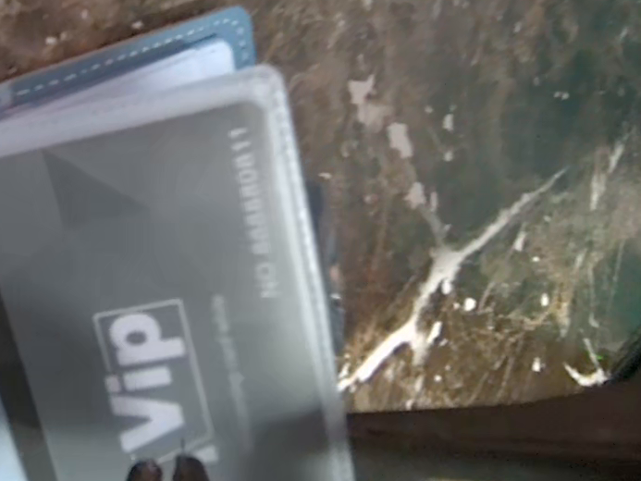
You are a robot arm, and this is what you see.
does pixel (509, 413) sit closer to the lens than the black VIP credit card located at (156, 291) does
no
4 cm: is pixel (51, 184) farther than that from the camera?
yes
